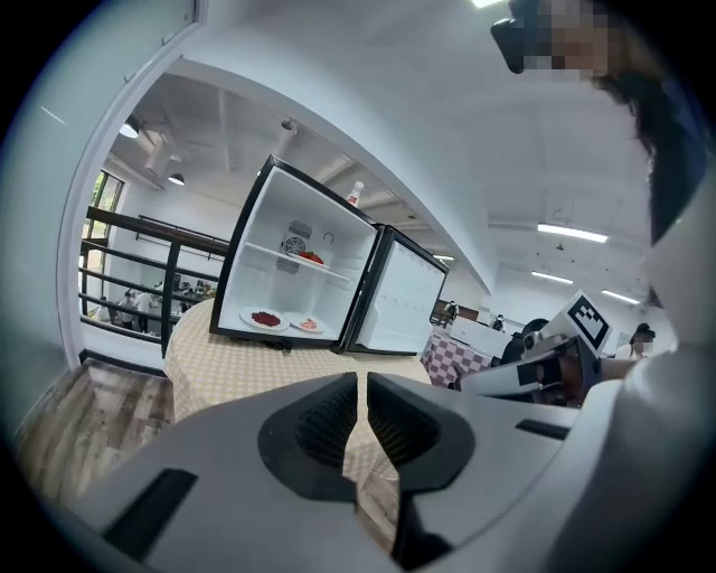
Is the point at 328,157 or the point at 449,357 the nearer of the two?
the point at 449,357

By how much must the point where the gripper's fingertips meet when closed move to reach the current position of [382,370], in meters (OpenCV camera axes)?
(0.071, 0.242, 0.454)

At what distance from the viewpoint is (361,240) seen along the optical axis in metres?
0.606

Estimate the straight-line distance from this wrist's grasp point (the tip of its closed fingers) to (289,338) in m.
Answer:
0.438

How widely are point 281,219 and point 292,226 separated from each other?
0.160 feet

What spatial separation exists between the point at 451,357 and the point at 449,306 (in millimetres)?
4412

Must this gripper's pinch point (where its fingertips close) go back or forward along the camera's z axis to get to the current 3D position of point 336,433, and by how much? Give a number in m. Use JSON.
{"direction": "back", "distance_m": 0.032}

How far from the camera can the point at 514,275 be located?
461.2 cm

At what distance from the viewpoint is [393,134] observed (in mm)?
1388

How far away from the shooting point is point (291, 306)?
26.01 inches

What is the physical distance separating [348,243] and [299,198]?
26.4cm

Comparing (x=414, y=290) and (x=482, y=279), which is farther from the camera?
(x=482, y=279)

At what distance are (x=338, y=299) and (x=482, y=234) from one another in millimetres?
4140

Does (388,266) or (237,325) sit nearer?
(237,325)

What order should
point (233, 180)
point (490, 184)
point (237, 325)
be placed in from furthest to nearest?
1. point (233, 180)
2. point (490, 184)
3. point (237, 325)

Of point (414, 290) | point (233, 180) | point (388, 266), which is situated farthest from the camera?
point (233, 180)

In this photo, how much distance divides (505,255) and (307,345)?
6.076 metres

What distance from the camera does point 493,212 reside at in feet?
10.148

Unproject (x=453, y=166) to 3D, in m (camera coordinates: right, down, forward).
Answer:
(1.450, -1.892, 2.076)

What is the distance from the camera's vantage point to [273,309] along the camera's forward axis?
0.615 meters

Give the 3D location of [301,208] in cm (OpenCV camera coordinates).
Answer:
(-19.9, -27.3, 52.9)

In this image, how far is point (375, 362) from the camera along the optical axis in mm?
617

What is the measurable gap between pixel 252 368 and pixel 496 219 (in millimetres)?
4908

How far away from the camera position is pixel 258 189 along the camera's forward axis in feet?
1.071

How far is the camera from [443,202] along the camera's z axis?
2.117 meters

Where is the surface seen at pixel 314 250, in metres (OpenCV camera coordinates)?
(-0.183, -0.156, 0.666)

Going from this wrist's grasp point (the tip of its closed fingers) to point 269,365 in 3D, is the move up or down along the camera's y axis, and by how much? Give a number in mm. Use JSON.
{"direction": "down", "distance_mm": 147}
